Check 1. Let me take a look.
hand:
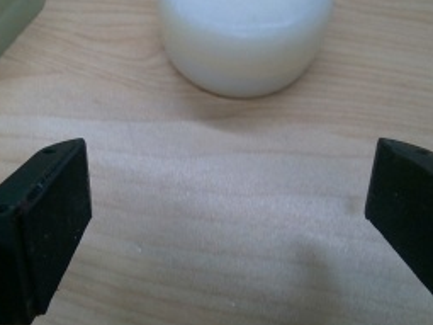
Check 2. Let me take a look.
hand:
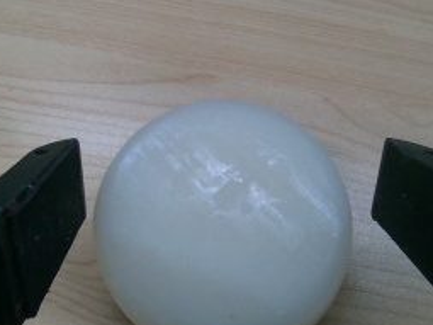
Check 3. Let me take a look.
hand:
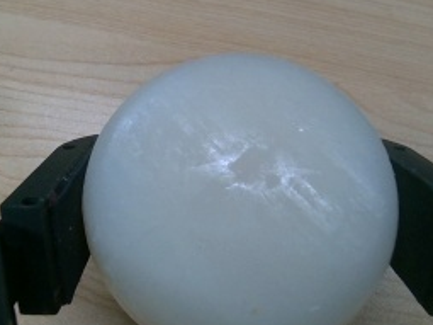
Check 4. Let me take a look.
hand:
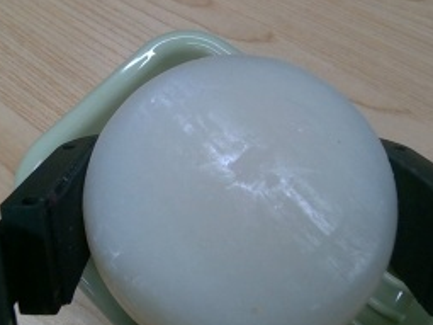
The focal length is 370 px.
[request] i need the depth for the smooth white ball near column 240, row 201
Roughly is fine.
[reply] Roughly 0.07 m.
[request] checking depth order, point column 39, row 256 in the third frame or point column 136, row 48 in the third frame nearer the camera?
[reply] That's point column 39, row 256 in the third frame.
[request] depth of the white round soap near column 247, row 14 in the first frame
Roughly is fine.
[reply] Estimated at 0.12 m.
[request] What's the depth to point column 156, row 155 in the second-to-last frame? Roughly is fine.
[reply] It's about 0.07 m away.
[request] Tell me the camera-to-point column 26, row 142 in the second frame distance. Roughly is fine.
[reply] 0.14 m.
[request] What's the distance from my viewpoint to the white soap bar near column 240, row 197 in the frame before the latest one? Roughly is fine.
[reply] Somewhere near 0.07 m.
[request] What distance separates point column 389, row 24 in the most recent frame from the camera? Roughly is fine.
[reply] Estimated at 0.17 m.
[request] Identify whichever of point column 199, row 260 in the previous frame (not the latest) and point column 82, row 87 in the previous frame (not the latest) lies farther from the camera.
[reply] That's point column 82, row 87 in the previous frame (not the latest).
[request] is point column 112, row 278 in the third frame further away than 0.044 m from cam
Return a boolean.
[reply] true
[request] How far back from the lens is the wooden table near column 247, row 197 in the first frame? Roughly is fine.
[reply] Somewhere near 0.13 m.
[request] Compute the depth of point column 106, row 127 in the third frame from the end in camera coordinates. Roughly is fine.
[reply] I'd estimate 0.14 m.
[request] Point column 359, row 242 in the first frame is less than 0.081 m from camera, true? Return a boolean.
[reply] false
